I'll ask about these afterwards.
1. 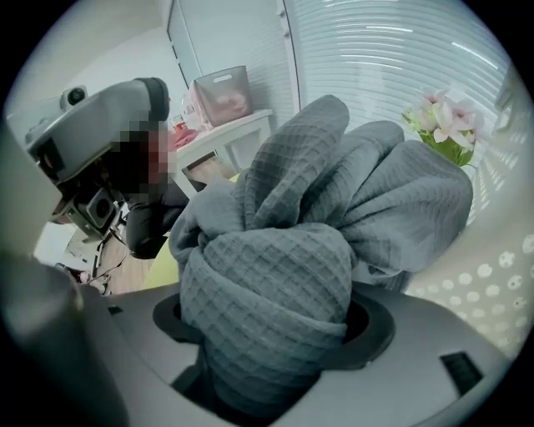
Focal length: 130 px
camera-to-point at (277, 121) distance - 595 mm
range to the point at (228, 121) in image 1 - 524 mm
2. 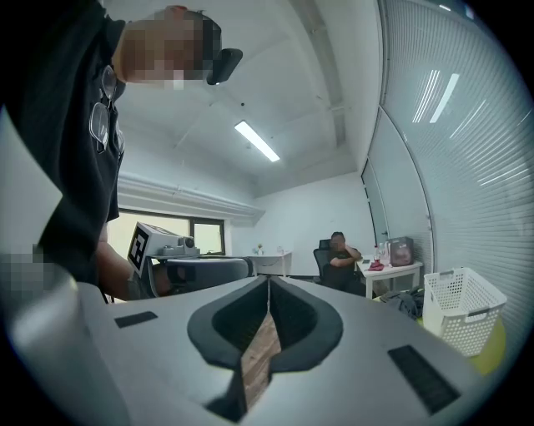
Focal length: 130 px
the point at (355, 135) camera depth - 1909 mm
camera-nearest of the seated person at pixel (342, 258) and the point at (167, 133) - The seated person at pixel (342, 258)
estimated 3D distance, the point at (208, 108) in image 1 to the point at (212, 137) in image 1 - 178 mm
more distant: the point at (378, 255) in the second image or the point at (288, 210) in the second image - The point at (288, 210) in the second image
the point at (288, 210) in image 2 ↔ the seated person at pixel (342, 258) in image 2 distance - 2079 mm
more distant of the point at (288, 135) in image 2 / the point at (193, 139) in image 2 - The point at (288, 135) in image 2
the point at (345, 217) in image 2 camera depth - 2622 mm
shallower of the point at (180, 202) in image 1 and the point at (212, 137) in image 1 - The point at (212, 137) in image 1
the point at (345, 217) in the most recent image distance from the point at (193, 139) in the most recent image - 3732 mm
